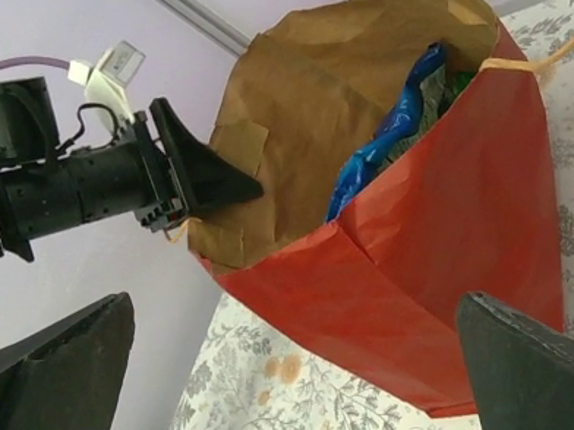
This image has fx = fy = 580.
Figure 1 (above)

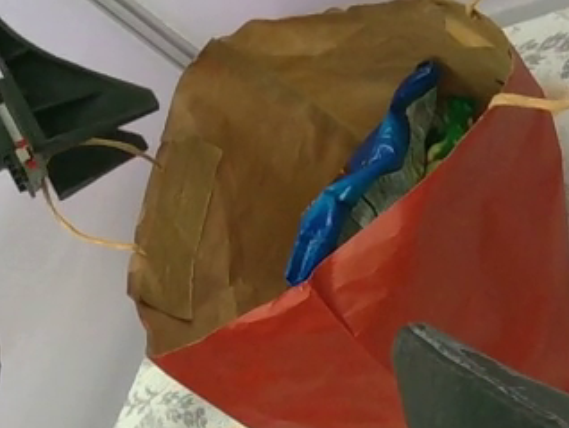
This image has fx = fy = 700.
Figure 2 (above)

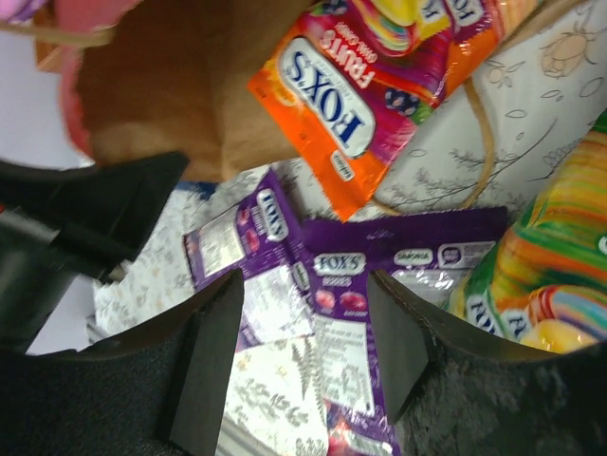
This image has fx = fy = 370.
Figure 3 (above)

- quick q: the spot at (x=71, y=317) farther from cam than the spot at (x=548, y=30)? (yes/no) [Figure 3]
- Yes.
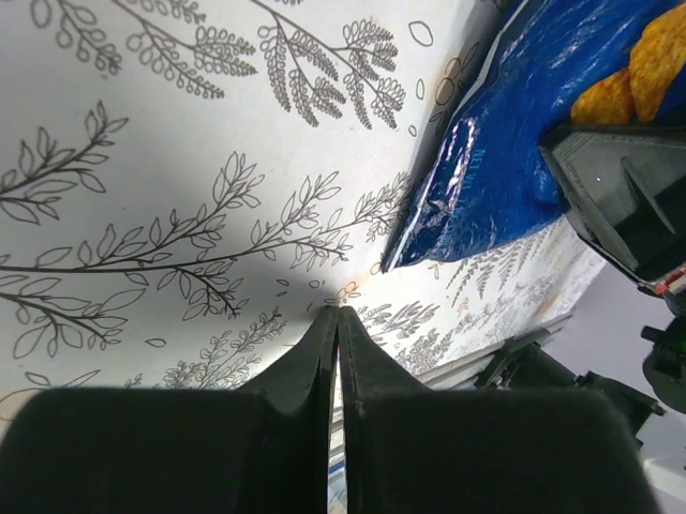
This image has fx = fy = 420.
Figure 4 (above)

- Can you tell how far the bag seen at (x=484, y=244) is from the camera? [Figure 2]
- About 0.373 m.
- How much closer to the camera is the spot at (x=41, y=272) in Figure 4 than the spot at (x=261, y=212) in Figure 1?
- 0.425 m.
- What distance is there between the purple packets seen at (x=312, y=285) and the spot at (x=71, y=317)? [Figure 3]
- About 0.643 m.
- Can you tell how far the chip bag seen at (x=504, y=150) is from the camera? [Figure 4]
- About 0.157 m.
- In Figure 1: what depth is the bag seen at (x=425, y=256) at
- About 0.336 m.
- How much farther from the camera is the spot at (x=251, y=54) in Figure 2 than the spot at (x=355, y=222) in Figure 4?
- 0.413 m.
